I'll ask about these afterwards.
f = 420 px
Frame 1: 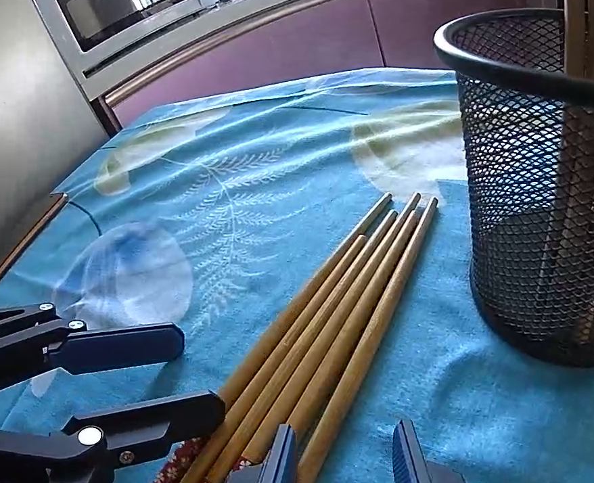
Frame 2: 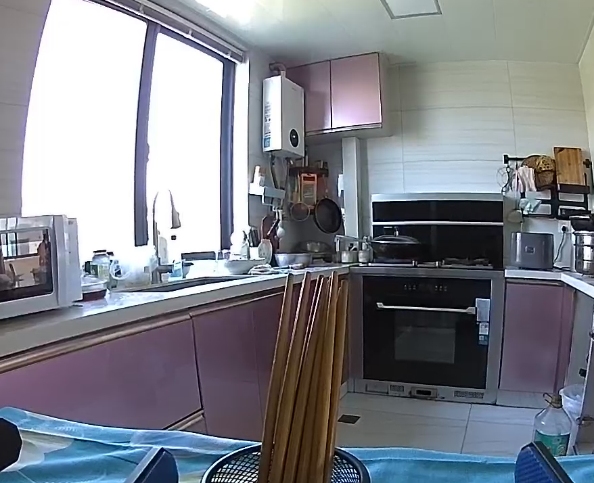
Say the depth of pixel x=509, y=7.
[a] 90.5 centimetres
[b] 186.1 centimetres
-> b
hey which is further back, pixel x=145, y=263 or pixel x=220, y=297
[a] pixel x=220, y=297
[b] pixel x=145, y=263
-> b
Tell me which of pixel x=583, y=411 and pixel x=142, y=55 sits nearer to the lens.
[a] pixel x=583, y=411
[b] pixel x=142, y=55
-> a
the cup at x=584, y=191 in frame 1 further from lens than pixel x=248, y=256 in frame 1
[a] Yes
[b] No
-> b
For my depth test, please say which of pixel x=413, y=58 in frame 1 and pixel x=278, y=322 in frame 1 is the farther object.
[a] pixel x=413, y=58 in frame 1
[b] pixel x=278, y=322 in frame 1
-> a
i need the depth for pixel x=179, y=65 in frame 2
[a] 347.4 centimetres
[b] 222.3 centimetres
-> b
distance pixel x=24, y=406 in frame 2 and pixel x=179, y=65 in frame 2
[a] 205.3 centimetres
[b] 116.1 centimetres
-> a
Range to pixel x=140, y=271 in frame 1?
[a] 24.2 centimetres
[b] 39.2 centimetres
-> a
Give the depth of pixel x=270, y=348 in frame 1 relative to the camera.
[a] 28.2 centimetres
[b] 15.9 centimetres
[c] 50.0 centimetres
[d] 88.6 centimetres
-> b
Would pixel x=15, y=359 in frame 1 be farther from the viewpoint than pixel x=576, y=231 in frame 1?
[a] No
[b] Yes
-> b
